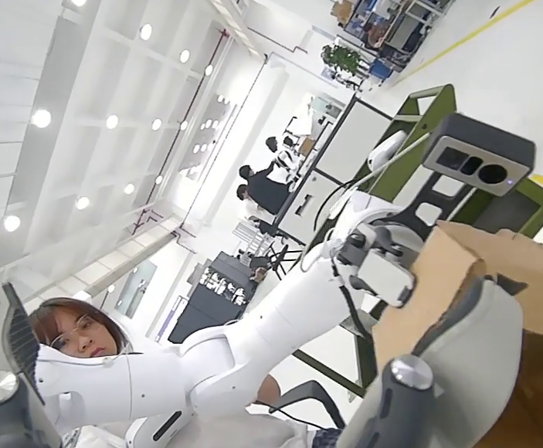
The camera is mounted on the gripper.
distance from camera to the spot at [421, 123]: 75 centimeters
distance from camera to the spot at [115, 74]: 480 centimeters
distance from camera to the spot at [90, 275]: 559 centimeters
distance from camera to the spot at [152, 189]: 666 centimeters
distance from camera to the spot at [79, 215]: 536 centimeters
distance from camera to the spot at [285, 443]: 76 centimeters
